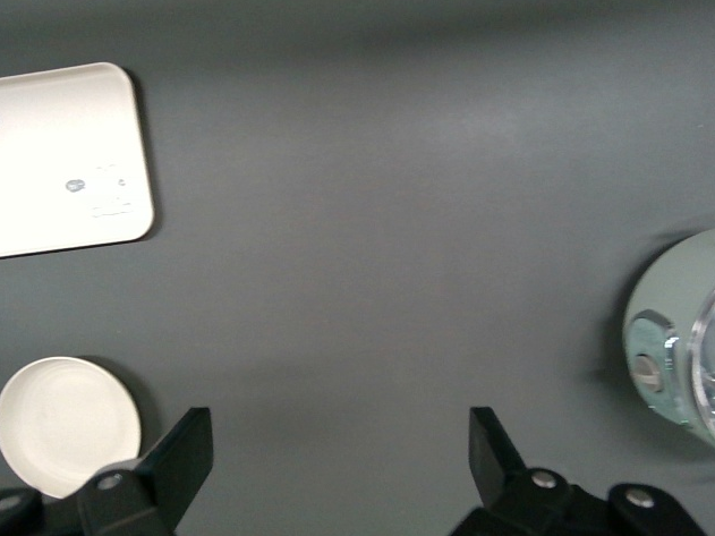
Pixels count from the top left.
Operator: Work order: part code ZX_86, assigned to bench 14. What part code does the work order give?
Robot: ZX_86
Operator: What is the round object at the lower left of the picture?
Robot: A small white plate
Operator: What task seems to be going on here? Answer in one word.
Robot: Unclear
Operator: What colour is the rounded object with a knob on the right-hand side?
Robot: It is pale green.
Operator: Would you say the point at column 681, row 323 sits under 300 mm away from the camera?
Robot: no
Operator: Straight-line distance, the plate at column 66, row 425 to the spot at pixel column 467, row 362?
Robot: about 555 mm
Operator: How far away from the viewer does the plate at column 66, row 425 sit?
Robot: about 605 mm
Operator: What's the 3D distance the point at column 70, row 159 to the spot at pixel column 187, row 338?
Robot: about 277 mm
